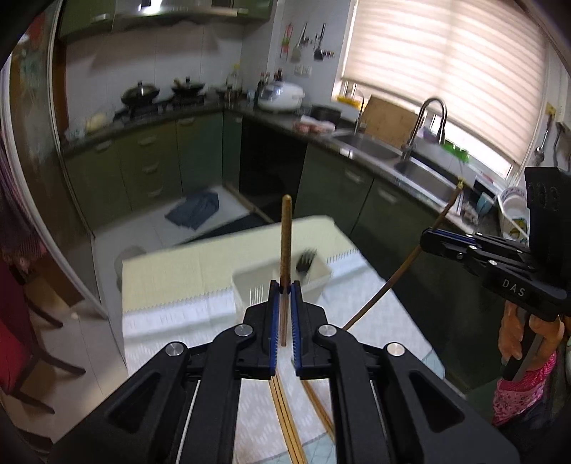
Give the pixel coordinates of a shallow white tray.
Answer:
(322,276)

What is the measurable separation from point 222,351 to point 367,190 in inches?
38.48

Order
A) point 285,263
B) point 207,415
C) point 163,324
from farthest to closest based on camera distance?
point 163,324 → point 285,263 → point 207,415

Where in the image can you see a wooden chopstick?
[287,240]

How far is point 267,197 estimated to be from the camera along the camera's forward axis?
154.4 centimetres

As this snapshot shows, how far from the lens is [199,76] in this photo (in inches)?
62.79

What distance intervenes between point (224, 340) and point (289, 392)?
0.336 metres

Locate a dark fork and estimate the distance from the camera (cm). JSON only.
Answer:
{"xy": [307, 263], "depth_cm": 35.1}

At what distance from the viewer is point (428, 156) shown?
107.6cm

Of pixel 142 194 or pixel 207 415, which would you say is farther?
pixel 142 194

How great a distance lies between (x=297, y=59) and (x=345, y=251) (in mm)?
1720

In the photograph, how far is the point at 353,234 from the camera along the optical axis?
1.091 meters

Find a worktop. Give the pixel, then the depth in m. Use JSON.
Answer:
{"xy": [177, 271], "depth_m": 0.460}

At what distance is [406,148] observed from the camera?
1.020 metres

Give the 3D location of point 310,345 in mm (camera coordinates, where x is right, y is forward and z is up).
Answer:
(10, 73, -41)

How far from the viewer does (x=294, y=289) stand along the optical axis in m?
0.113

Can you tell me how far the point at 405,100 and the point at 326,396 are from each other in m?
1.555

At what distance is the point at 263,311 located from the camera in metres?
0.095

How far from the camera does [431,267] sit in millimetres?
791

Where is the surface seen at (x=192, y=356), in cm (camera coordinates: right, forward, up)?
(-3.4, 6.8, -4.6)

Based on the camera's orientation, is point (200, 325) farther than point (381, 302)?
No
